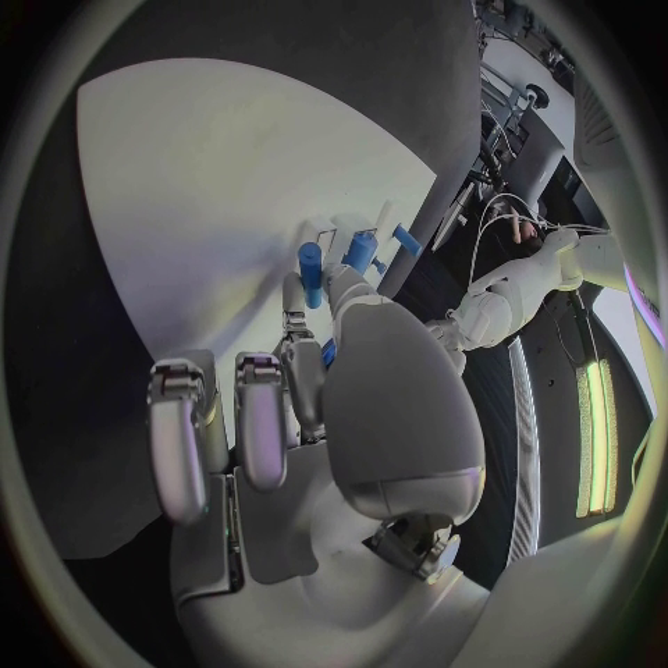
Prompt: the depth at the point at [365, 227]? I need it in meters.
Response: It's about 0.144 metres away.

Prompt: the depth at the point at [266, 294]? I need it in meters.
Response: It's about 0.132 metres away.

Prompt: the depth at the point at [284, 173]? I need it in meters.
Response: It's about 0.081 metres away.

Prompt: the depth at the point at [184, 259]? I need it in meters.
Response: It's about 0.069 metres away.

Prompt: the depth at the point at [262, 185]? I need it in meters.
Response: It's about 0.077 metres away.

